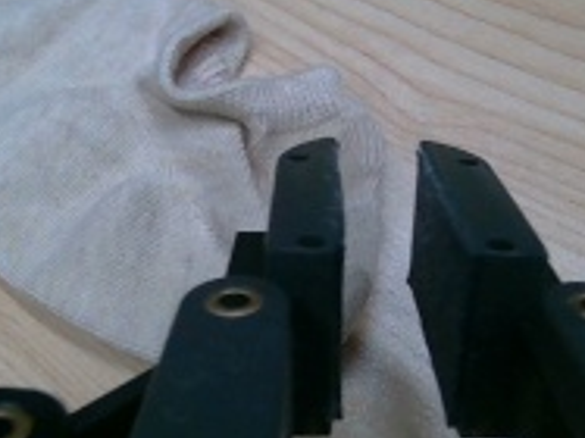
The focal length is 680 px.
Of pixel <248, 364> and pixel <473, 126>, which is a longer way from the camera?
Pixel <473, 126>.
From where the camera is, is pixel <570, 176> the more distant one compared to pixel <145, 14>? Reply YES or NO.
NO.
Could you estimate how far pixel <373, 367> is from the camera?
Approximately 121 millimeters.
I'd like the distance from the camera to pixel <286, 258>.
Approximately 74 millimeters.
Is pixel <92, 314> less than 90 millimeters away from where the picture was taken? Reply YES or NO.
NO.
